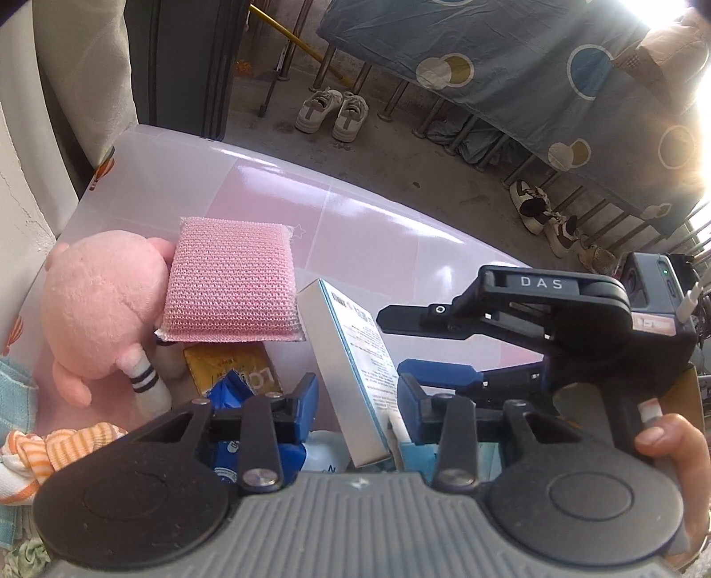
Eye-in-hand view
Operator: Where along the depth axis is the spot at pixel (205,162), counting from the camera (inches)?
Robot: Around 10.7 in.
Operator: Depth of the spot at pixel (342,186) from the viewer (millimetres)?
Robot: It's roughly 315 mm from the lens.
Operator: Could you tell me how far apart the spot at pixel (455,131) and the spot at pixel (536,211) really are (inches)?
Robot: About 18.3 in apart.
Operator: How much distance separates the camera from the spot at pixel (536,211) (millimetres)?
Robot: It's about 1205 mm away.
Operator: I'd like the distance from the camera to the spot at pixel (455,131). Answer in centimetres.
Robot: Its depth is about 118.4 cm.
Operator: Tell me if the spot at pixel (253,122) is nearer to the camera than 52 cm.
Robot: no
